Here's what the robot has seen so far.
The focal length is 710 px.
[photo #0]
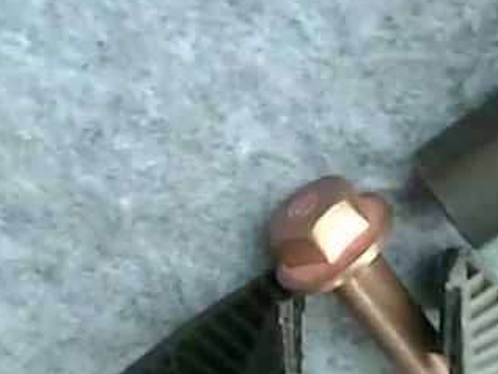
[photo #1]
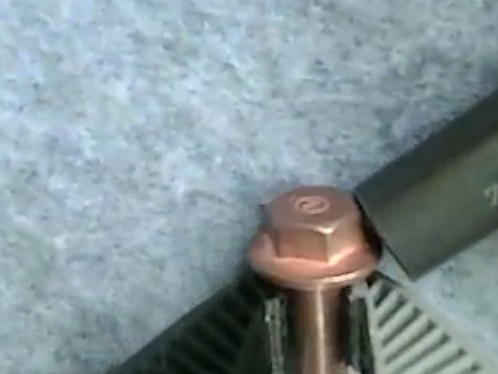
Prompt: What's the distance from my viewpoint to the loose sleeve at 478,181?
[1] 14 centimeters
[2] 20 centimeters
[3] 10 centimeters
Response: [3] 10 centimeters

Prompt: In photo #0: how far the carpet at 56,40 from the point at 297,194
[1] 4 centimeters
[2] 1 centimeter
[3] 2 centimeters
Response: [1] 4 centimeters

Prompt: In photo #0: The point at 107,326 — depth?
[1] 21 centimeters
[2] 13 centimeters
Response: [2] 13 centimeters

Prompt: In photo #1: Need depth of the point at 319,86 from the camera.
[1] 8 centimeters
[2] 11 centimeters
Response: [2] 11 centimeters

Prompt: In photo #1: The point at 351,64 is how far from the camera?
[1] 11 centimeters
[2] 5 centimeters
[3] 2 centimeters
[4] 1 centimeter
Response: [1] 11 centimeters

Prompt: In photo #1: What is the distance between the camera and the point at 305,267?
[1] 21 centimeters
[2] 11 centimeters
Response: [2] 11 centimeters

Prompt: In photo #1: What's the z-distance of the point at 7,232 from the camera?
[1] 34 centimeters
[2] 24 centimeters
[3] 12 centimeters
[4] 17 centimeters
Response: [3] 12 centimeters

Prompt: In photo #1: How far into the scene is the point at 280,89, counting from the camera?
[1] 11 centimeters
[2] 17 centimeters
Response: [1] 11 centimeters

